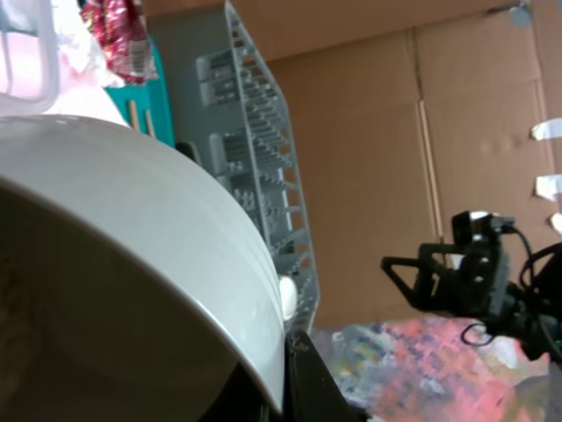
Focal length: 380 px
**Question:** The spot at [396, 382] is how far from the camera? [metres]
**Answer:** Roughly 1.059 m from the viewpoint.

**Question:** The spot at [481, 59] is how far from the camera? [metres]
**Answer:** Roughly 1.003 m from the viewpoint.

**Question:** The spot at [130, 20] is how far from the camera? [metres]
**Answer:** Roughly 0.322 m from the viewpoint.

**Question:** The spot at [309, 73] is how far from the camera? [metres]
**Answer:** Roughly 1.072 m from the viewpoint.

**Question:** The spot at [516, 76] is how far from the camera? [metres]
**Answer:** Roughly 0.991 m from the viewpoint.

